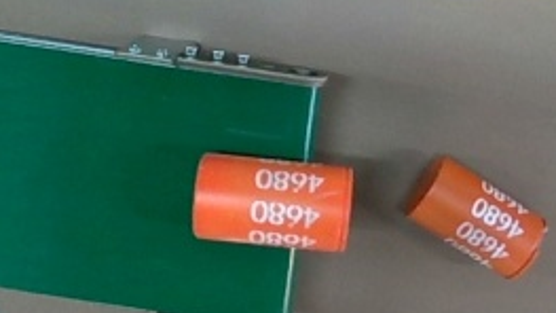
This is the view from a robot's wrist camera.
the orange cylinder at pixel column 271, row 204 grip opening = 46 millimetres.
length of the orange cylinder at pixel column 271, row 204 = 82 millimetres.
